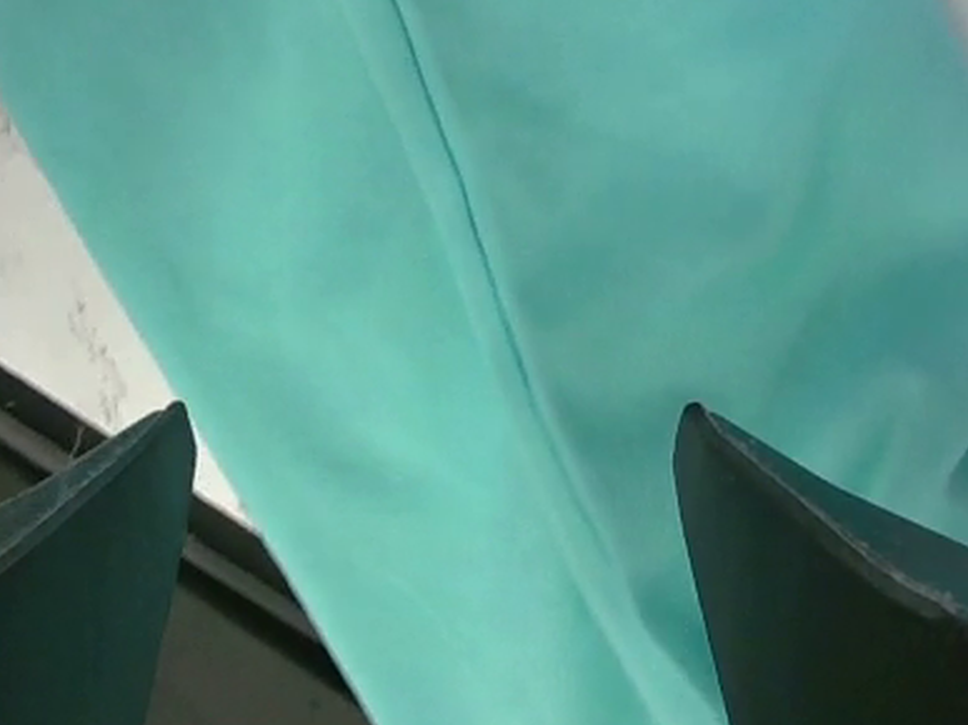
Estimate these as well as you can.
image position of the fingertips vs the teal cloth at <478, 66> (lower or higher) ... lower
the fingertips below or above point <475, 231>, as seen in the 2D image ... below
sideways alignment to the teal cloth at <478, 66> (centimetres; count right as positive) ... +1.1
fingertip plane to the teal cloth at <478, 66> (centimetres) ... 11.4
